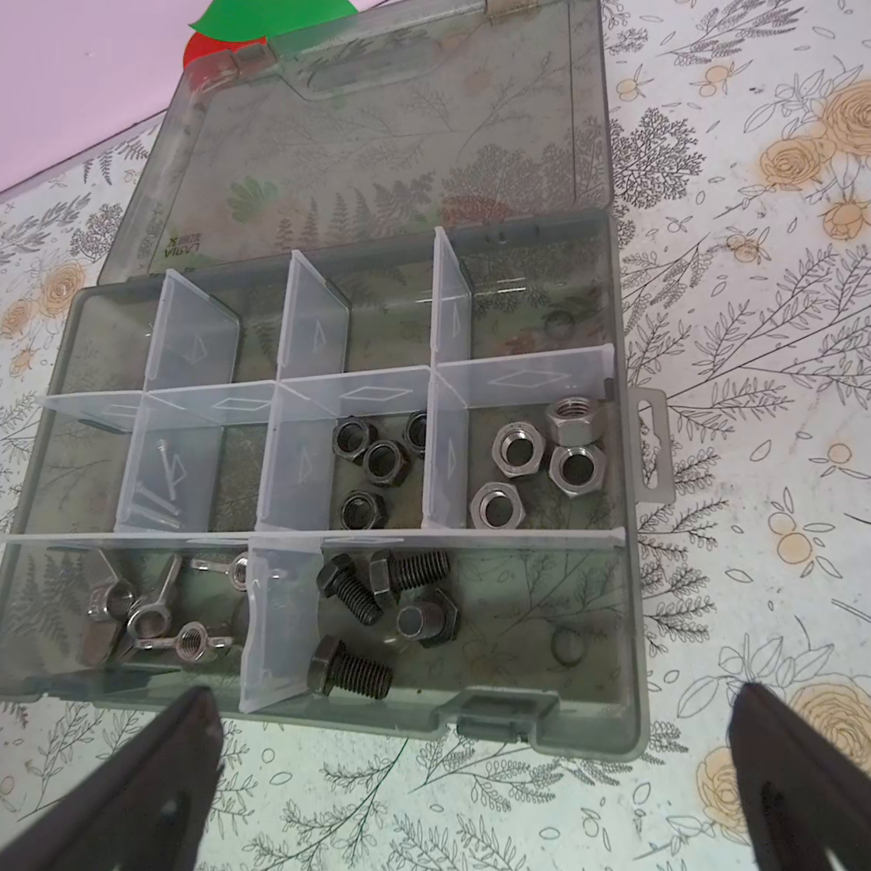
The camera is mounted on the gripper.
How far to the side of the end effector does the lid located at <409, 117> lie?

4.6 centimetres left

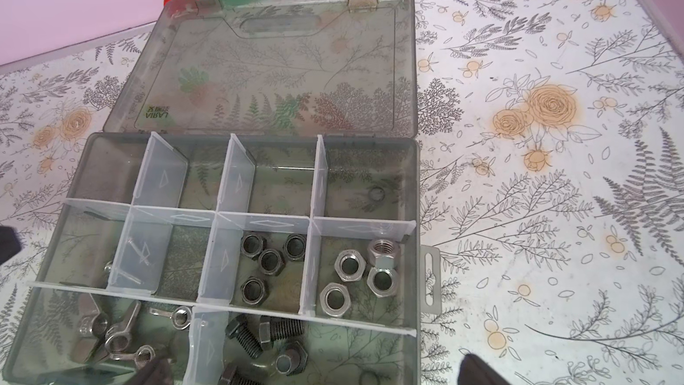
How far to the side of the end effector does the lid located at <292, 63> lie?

2.9 centimetres left

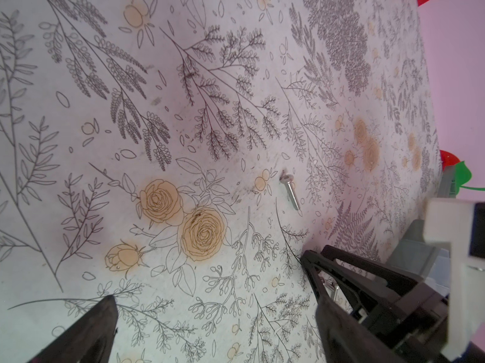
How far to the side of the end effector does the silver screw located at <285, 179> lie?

6.1 centimetres right

